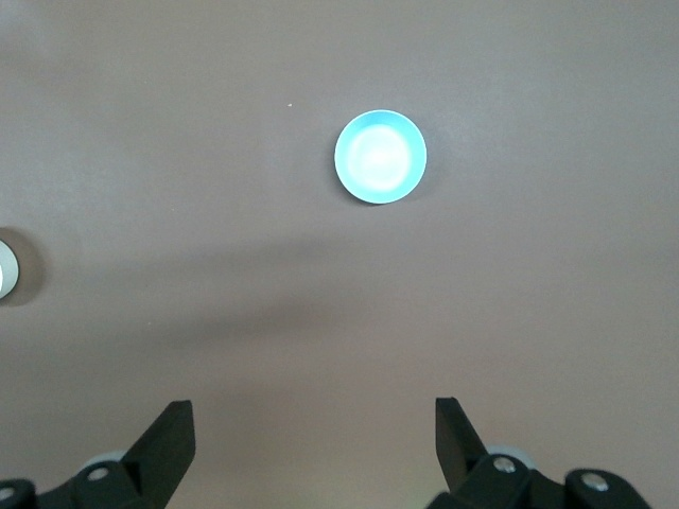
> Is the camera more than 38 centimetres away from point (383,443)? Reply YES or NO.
YES
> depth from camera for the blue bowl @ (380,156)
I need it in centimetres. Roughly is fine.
57
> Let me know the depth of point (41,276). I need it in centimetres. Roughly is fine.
61
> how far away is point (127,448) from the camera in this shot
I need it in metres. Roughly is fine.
0.65
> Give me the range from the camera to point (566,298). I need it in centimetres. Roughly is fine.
60
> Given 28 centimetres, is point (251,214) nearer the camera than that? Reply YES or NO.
NO
